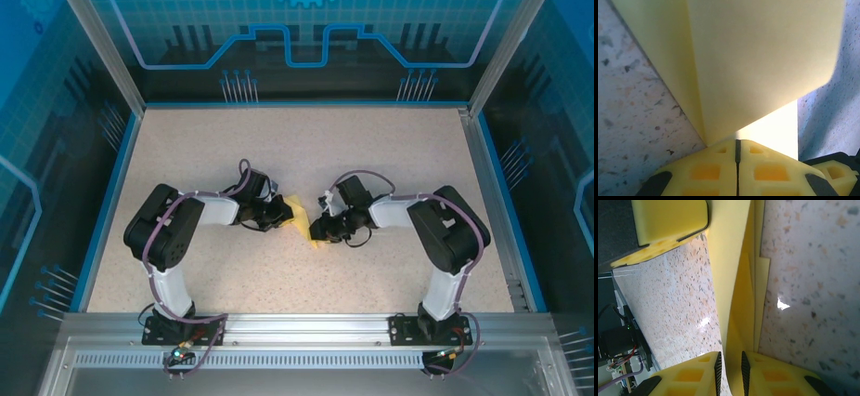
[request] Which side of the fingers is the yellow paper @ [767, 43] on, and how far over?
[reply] right 11 millimeters
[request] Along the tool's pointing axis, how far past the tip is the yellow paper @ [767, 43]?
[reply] 11 millimeters
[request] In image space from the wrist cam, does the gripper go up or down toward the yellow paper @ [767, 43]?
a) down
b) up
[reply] b
